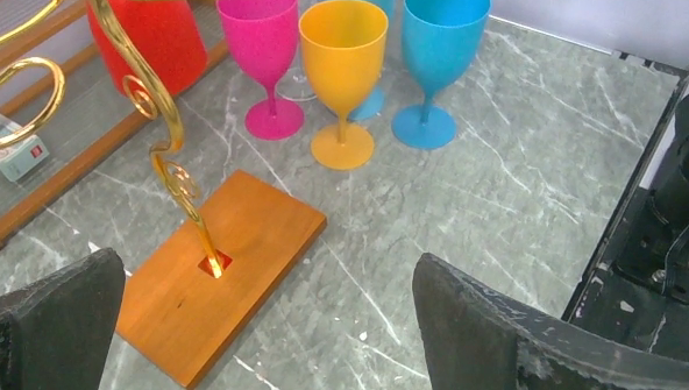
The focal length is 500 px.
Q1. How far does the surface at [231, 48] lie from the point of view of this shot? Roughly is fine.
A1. Estimated at 20 inches.

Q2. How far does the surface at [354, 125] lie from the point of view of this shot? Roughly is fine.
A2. Estimated at 24 inches.

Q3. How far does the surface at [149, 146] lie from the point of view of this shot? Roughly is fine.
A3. Estimated at 24 inches.

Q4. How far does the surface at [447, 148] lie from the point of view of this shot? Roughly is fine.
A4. Estimated at 23 inches.

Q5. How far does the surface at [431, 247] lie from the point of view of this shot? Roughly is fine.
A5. Estimated at 20 inches.

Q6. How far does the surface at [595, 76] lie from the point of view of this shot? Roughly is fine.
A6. Estimated at 26 inches.

